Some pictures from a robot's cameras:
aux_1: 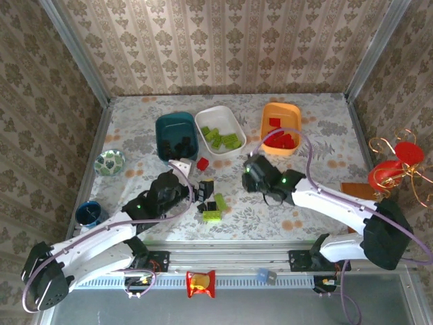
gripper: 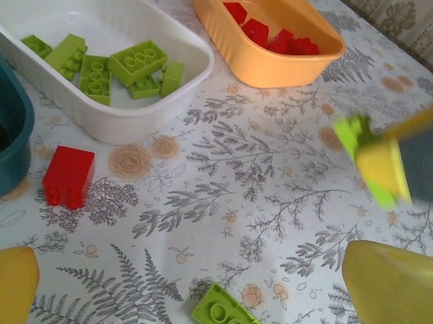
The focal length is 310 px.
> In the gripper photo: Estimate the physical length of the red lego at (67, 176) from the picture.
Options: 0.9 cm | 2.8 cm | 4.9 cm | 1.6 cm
4.9 cm
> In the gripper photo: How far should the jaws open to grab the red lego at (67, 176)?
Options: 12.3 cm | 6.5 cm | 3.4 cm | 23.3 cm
3.4 cm
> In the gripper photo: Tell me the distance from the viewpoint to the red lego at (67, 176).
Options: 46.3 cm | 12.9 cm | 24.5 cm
24.5 cm
